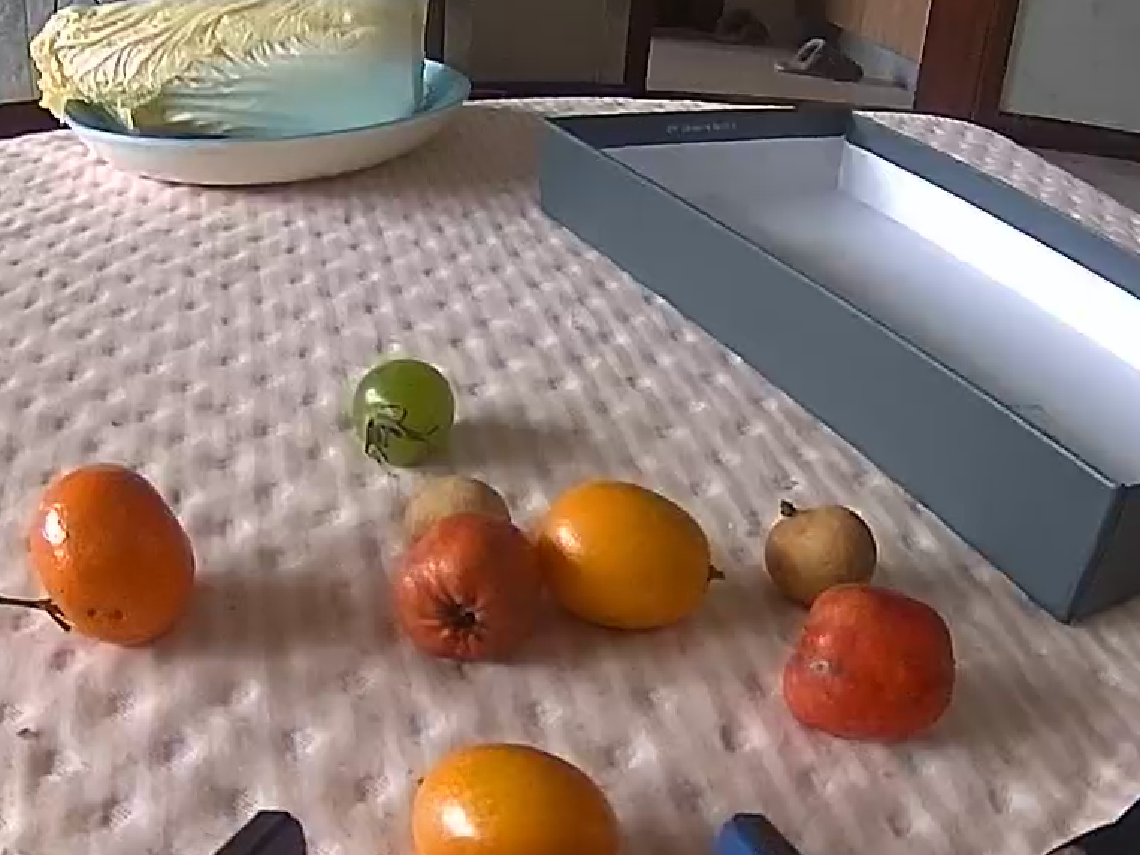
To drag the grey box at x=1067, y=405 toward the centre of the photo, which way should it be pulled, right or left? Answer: left
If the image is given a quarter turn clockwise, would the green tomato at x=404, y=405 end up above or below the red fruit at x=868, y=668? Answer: above
